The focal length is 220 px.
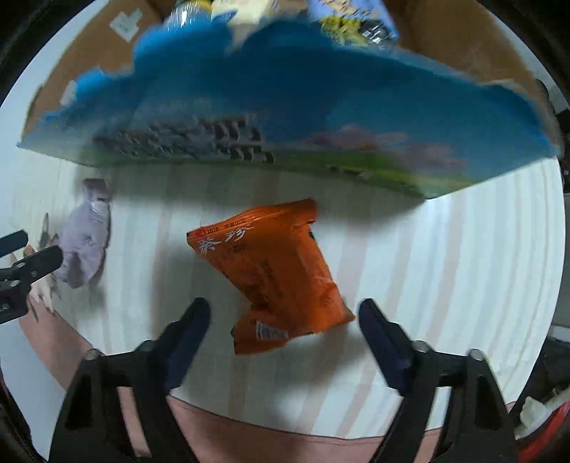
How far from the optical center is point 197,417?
0.145 metres

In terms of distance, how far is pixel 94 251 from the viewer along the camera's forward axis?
0.159m

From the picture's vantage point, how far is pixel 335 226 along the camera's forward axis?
13.3 centimetres

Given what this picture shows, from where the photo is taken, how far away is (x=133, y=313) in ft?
0.498

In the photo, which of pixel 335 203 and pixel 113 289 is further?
pixel 113 289

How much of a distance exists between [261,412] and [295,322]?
108 millimetres

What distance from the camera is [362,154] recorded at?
8.3 centimetres

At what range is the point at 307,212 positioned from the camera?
12.6 centimetres

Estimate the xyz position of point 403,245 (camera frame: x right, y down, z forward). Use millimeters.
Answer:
(77, 3, 128)

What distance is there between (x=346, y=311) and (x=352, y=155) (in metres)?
0.085

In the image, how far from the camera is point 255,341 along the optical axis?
10.9cm

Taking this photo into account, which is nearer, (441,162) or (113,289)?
(441,162)

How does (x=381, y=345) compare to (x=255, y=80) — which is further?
(x=381, y=345)

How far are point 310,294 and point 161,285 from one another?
0.115 meters

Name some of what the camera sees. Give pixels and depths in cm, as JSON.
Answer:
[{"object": "orange snack packet", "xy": [274, 270], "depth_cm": 10.2}]

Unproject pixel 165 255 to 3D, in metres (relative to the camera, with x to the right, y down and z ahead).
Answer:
(-0.087, 0.011, 0.147)

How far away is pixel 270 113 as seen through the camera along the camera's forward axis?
0.064 m

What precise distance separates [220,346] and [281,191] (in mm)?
116
